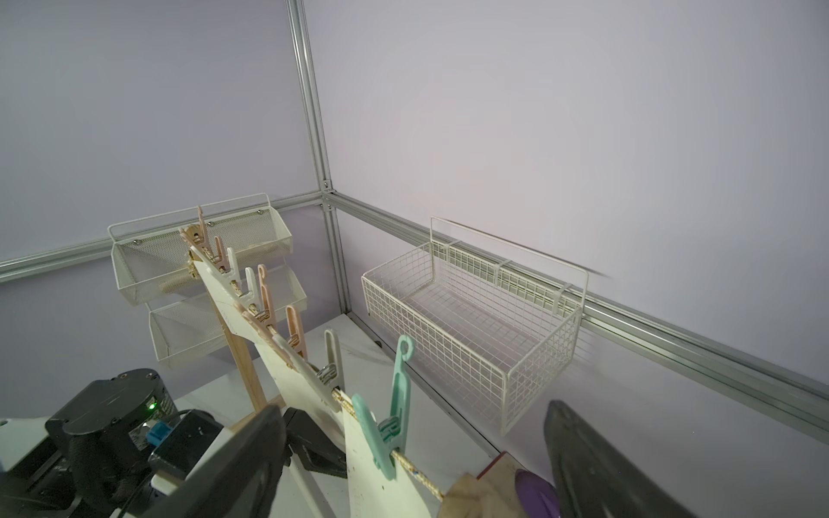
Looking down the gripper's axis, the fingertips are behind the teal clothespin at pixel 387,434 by 0.04 meters.
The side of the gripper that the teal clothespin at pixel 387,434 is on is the left.
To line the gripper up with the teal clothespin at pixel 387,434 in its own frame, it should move 0.01 meters left and 0.07 meters down.
